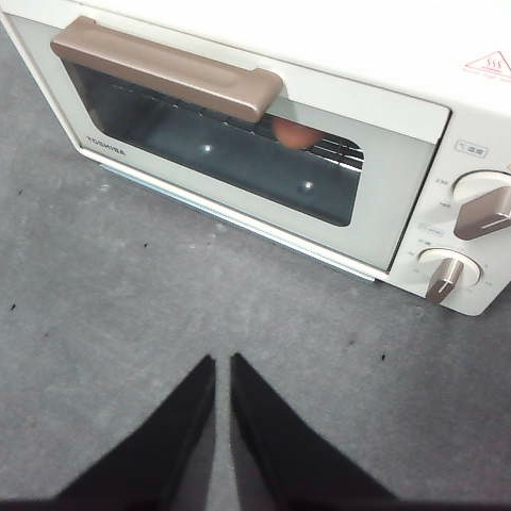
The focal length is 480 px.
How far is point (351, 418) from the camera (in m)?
0.332
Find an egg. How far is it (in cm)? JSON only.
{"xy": [295, 135], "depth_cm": 29.6}
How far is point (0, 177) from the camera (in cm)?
47.4
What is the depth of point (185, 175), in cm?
38.6
